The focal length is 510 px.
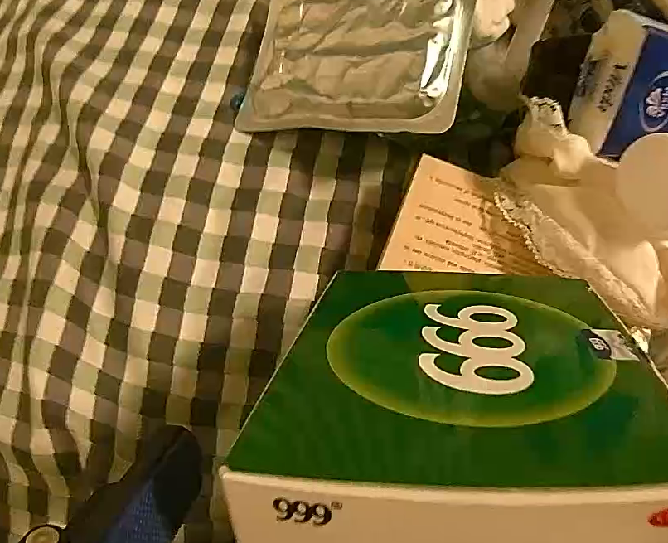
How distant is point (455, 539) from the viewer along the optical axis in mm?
59

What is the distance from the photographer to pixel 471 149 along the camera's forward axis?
0.20m

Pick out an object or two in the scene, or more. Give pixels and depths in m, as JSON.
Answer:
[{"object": "checked cloth", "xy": [42, 184], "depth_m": 0.183}]

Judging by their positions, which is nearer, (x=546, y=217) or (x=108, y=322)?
(x=546, y=217)

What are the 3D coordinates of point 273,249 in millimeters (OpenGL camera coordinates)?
(-22, 8, -186)

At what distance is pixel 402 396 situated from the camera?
0.261ft

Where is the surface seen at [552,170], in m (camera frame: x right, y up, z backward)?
(0.069, 0.033, -0.152)

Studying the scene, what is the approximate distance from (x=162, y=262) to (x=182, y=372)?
41 mm

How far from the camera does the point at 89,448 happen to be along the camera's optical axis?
15.0 centimetres

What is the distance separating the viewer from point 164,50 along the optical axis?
21.0cm

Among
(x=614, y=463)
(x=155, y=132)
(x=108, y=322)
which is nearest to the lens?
(x=614, y=463)

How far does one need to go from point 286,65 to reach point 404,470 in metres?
0.18

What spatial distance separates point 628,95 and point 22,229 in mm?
230

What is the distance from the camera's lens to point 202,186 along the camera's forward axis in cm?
19.0

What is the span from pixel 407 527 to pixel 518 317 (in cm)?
6.0

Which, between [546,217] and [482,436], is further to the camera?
[546,217]

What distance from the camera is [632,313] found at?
0.456 ft

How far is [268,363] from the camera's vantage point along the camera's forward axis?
0.564ft
